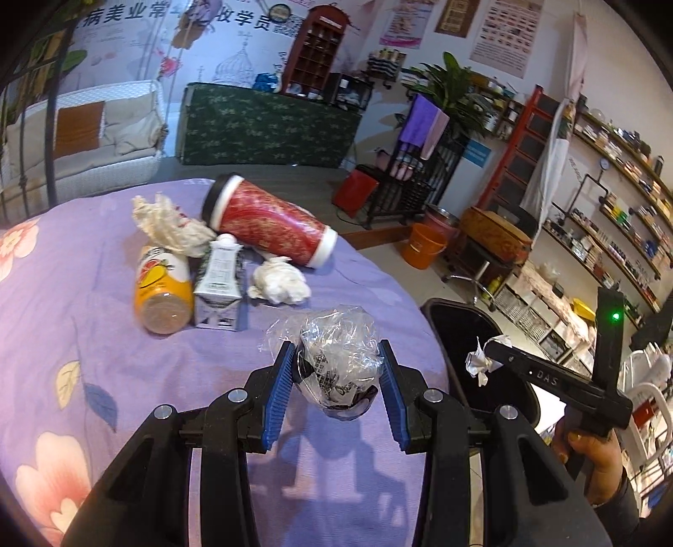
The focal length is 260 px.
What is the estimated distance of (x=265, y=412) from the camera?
2.85 inches

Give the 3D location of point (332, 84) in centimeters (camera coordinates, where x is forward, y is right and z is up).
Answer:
(226.9, -5.6, 222.0)

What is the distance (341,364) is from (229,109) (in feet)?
7.82

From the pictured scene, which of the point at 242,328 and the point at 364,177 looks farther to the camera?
the point at 364,177

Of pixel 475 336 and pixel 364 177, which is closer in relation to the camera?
pixel 475 336

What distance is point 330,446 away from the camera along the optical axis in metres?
0.17

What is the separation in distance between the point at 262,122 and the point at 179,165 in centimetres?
84.8

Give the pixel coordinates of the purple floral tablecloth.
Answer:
(105, 358)

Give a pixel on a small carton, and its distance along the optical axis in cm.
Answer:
(219,282), 22.9 cm

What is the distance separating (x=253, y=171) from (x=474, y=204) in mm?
2045

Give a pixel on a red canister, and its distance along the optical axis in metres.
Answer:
[269, 219], 0.312 metres

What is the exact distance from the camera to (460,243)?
2090mm

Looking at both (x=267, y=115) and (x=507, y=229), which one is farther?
(x=267, y=115)

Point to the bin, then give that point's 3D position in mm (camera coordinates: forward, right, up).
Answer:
(458,319), at (510, 259, -79)

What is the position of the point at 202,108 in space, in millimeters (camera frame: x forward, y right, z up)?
(1550, -1115, 1431)

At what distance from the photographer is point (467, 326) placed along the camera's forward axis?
20.34 inches

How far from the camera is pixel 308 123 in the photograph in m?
2.29

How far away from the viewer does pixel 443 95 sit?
1.72 meters

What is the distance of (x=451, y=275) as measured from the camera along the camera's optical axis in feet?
6.04

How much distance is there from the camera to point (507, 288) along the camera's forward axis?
175.7cm

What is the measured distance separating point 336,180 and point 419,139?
3.917 feet

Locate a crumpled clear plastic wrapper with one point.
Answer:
[338, 358]

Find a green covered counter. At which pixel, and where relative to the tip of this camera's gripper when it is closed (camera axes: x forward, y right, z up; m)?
[269,126], offset (1.924, -0.647, 1.512)
